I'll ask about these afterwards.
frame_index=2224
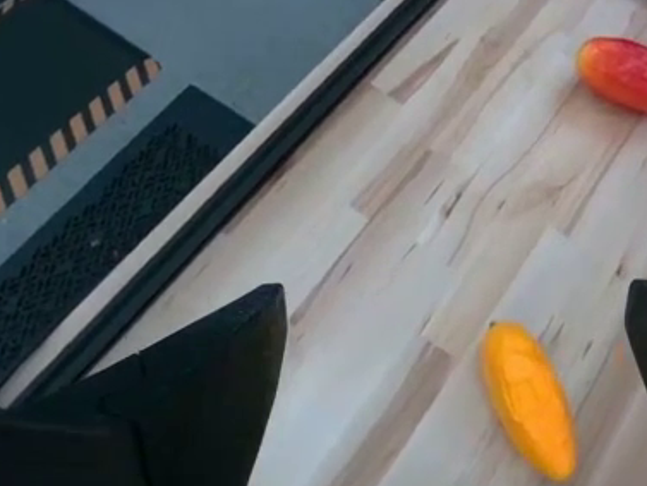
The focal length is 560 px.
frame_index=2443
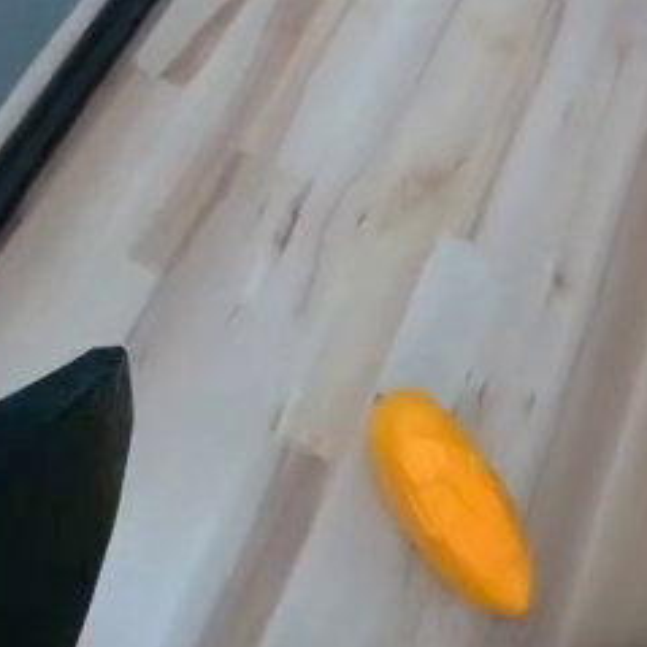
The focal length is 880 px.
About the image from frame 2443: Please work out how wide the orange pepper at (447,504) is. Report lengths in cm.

5.2

